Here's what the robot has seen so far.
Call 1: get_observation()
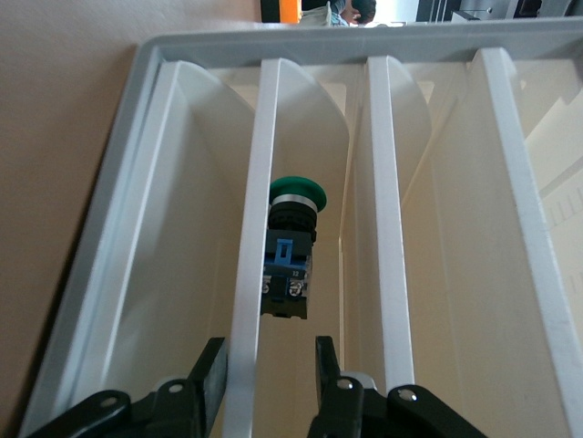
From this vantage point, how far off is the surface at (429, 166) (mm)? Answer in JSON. {"result_mm": 297}
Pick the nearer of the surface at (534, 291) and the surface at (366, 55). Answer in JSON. {"result": "surface at (534, 291)"}
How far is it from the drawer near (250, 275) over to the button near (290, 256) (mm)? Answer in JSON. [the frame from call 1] {"result_mm": 27}
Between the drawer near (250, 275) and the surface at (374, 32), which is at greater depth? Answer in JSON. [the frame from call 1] {"result": "surface at (374, 32)"}
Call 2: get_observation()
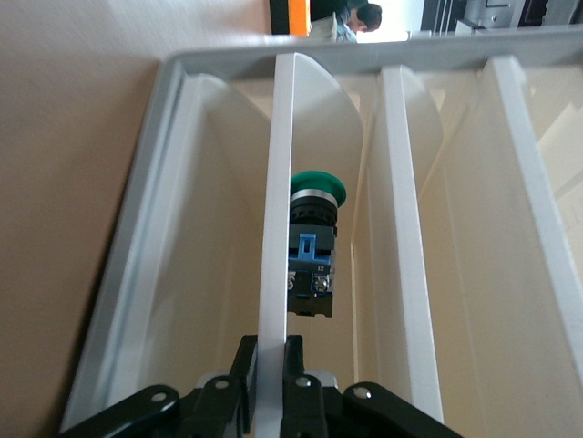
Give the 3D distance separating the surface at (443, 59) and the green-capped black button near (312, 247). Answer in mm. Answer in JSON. {"result_mm": 152}
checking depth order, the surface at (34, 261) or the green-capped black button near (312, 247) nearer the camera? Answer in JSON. {"result": "surface at (34, 261)"}
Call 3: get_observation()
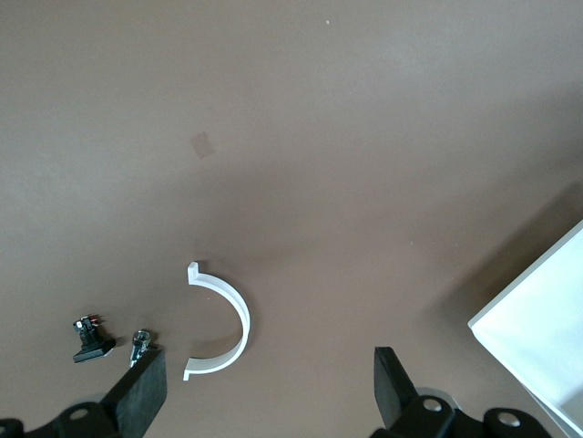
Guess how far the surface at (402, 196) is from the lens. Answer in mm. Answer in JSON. {"result_mm": 478}
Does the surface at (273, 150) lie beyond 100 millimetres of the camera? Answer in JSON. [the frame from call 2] {"result": true}
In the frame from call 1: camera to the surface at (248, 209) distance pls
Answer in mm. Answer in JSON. {"result_mm": 177}
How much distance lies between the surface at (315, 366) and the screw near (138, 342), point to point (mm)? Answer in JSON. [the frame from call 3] {"result_mm": 276}
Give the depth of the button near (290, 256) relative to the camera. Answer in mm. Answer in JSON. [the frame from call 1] {"result_mm": 182}
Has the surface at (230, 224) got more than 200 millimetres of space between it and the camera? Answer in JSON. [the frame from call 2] {"result": true}
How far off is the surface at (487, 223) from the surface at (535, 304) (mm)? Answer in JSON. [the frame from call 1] {"result_mm": 57}
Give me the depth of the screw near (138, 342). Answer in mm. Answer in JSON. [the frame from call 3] {"result_mm": 538}
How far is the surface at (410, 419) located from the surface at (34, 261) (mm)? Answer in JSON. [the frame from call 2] {"result_mm": 145}
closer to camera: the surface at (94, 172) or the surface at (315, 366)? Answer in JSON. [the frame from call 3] {"result": "surface at (94, 172)"}
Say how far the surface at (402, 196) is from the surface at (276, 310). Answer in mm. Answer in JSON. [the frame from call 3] {"result_mm": 247}
